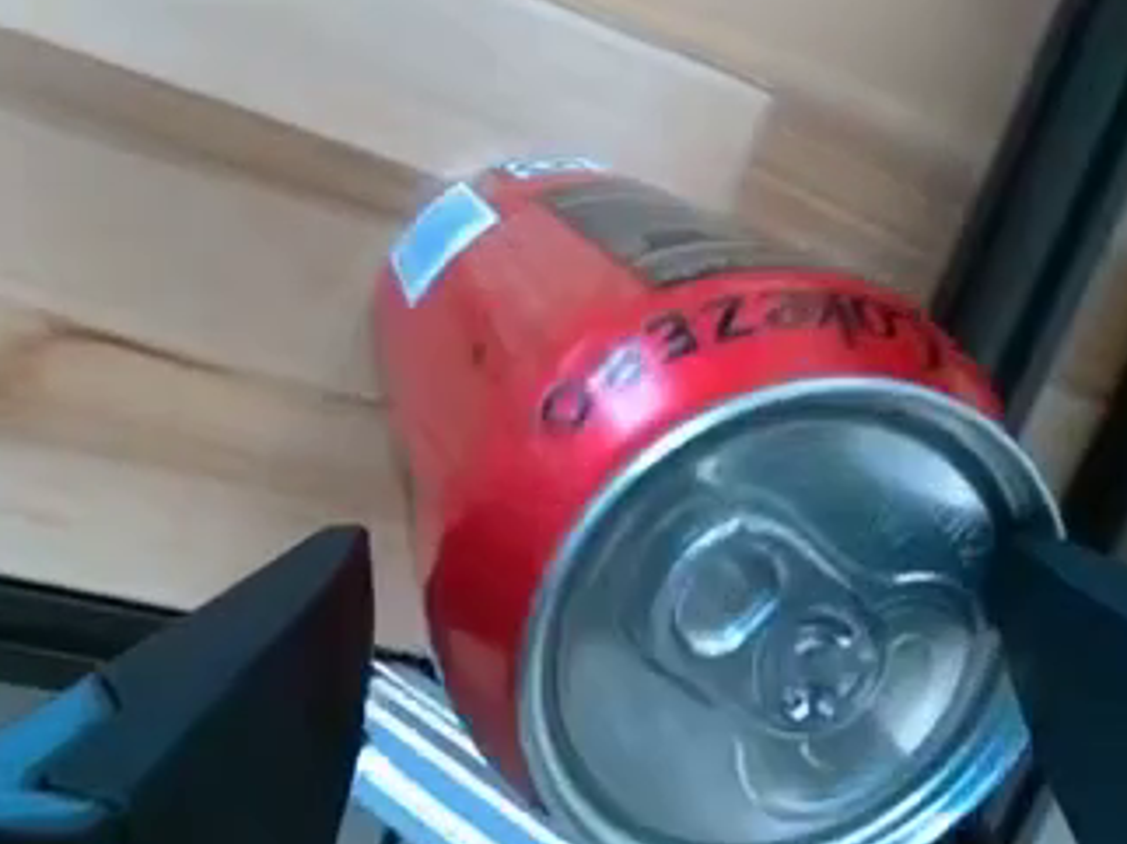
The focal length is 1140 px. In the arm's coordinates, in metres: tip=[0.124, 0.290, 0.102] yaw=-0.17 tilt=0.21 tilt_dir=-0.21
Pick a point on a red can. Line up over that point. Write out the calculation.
Red can: at (691, 572)
Spot straight below the gripper: (715, 575)
Gap right in the picture ≈ -0.005 m
Gap up in the picture ≈ 0.005 m
Picture right, in the arm's axes = (cos(yaw), sin(yaw)) = (cos(-0.17), sin(-0.17)) = (0.986, -0.169)
Picture up, in the arm's axes = (-sin(yaw), cos(yaw)) = (0.169, 0.986)
Move = gap right × picture right + gap up × picture up = -0.005 × (0.986, -0.169) + 0.005 × (0.169, 0.986) = (-0.004, 0.006) m
New position = tip + move = (0.124, 0.290) + (-0.004, 0.006) = (0.120, 0.296) m
Length of the move = √((-0.004)² + 0.006²) = 0.007 m
Lined up already (within 0.02 m)? 0.007 < 0.02, so yes
